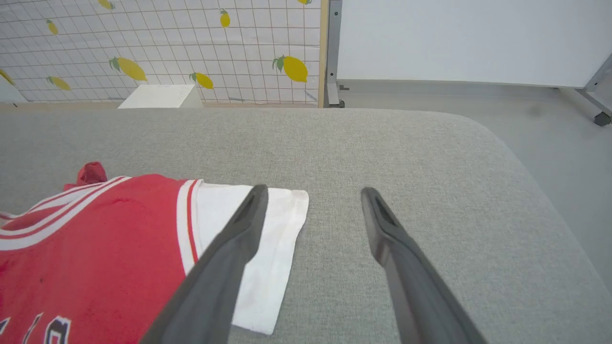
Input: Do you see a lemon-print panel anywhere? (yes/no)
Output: yes
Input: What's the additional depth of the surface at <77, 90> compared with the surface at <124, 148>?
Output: By about 0.589 m.
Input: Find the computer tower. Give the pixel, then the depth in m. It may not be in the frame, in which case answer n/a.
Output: n/a
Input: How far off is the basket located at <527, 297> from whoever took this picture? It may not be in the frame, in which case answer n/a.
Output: n/a
